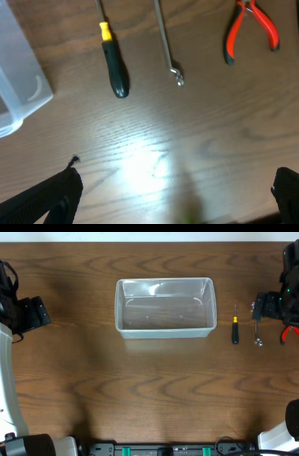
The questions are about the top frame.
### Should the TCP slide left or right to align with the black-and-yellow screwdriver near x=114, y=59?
Looks like left.

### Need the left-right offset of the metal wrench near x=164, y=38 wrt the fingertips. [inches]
0.6 in to the left, roughly.

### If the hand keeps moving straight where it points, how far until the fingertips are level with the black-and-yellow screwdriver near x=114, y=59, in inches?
Approximately 7.6 in.

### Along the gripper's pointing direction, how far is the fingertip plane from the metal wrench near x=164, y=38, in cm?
Looks like 21.7 cm.

